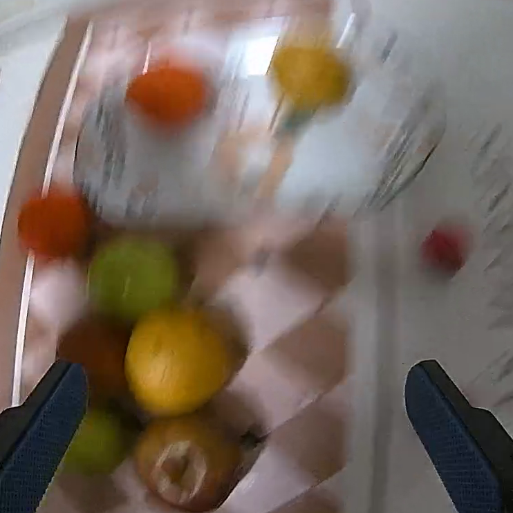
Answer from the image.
**Nudging the green fruit @ <134, 274> so it sits nearer the image's vertical centre line means moving it which way, left or right?**
right

**If you swept your gaze across the photo from one side edge to the other, which edge, right or left, should you start from to reach the yellow citrus fruit @ <176, 358> as early as possible?**
left

**Suppose the planner flips the frame vertically. Which side, left or right, holds the yellow citrus fruit @ <176, 358>?**
left

